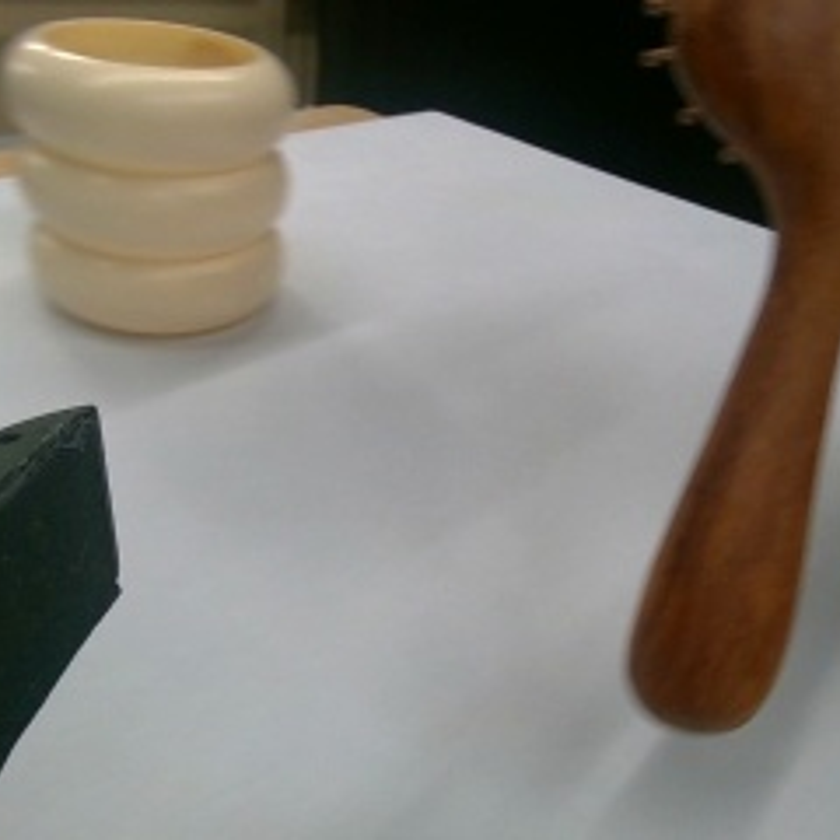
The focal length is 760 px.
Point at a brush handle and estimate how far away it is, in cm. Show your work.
Position in the image: (712, 628)
Edges: (685, 724), (824, 236)
Apparent size = sqrt((824 - 685)^2 + (724 - 236)^2) = 507 px
Physical size ≈ 9.4 cm
Depth = focal length * physical size / apparent size = 760 * 9.4 / 507 = 14.1 cm
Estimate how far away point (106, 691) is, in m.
0.179
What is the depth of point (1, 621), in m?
0.069
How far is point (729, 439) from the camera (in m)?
0.138
